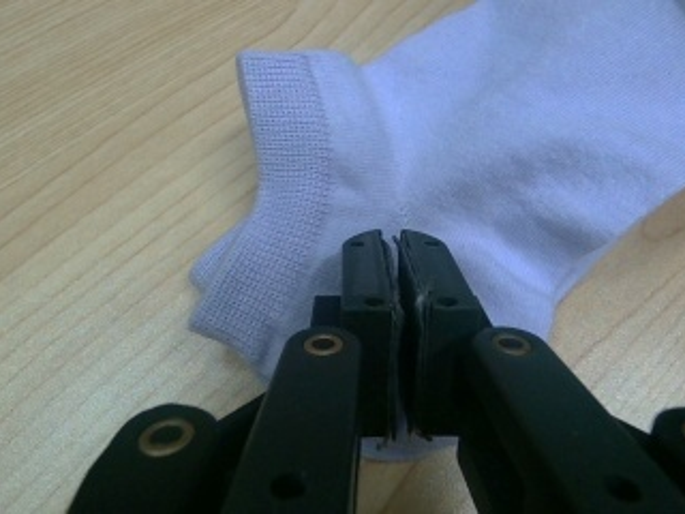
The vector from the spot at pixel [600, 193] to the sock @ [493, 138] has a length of 2.5 cm.
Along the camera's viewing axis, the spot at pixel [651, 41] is 10.2 cm out.
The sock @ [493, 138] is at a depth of 9.9 cm.
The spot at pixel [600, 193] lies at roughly 9.6 cm from the camera.
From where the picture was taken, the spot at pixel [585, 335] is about 11.0 cm away.
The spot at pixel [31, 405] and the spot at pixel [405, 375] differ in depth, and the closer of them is the spot at pixel [405, 375].
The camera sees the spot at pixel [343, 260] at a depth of 8.8 cm.
